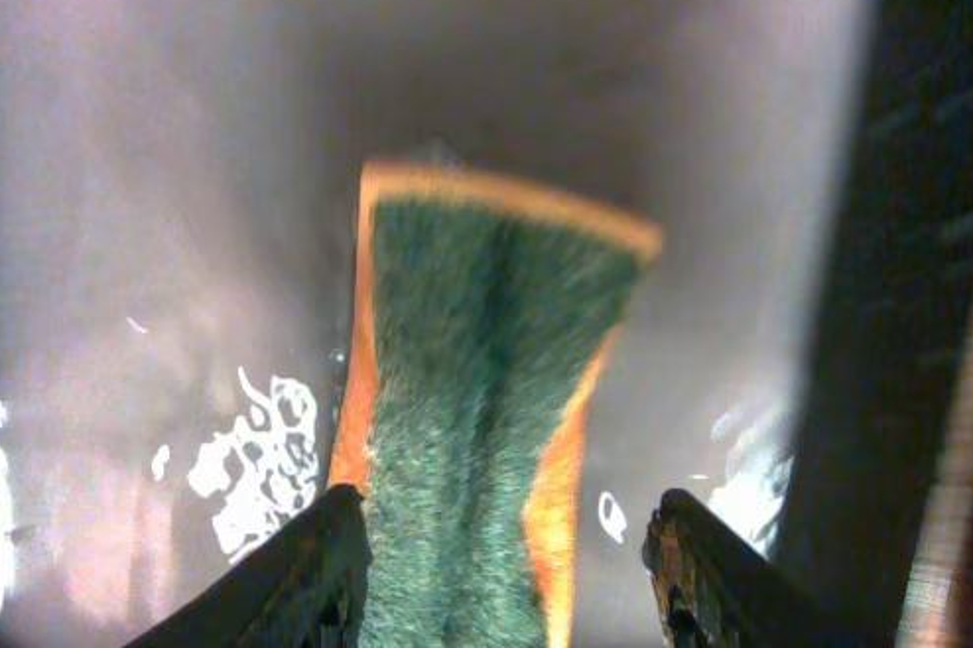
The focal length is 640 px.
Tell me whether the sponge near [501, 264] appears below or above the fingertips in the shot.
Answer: Above
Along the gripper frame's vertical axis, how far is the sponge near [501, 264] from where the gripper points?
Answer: Up by 23 millimetres
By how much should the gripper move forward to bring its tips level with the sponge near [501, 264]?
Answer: Approx. 42 millimetres
